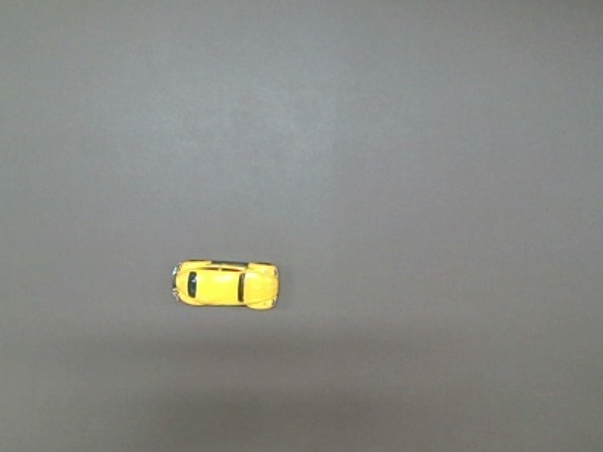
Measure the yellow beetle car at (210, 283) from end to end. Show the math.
Actual span ~ 10.7 cm
Edge pixels: (174, 281), (278, 287)
Apparent span = sqrt((278 - 174)**2 + (287 - 281)**2) = 104 px
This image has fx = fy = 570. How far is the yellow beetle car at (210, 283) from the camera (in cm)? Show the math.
Distance from the camera = focal length * actual span / apparent span = 570 * 10.7 / 104 = 58.6 cm
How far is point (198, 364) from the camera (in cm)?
61.5
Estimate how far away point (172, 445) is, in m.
0.620
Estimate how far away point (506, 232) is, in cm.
61.6
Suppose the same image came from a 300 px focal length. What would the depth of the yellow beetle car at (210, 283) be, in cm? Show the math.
Distance from the camera = focal length * actual span / apparent span = 300 * 10.7 / 104 = 30.9 cm
